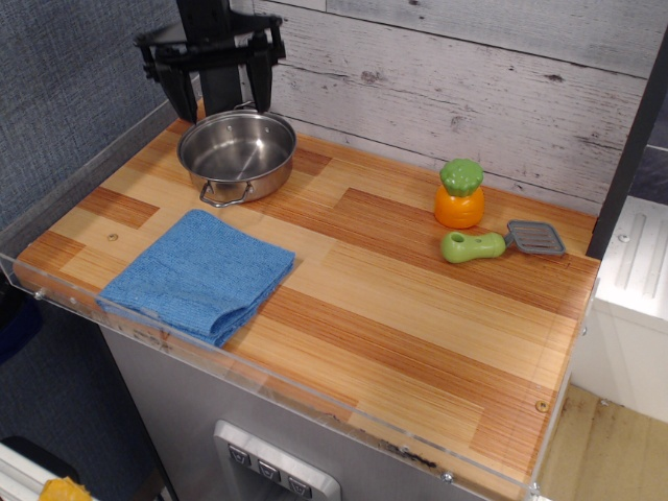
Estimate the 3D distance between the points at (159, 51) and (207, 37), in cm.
4.0
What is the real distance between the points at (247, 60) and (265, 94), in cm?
2.9
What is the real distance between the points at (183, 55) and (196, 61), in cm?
1.2
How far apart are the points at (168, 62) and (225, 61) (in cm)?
4.0
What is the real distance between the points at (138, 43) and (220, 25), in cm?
5.9
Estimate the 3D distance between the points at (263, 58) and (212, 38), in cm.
3.7
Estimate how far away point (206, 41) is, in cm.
42.9
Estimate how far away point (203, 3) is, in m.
0.412
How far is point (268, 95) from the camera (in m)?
0.467
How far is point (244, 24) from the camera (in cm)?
43.9
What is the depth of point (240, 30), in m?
0.433
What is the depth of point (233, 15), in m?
0.449
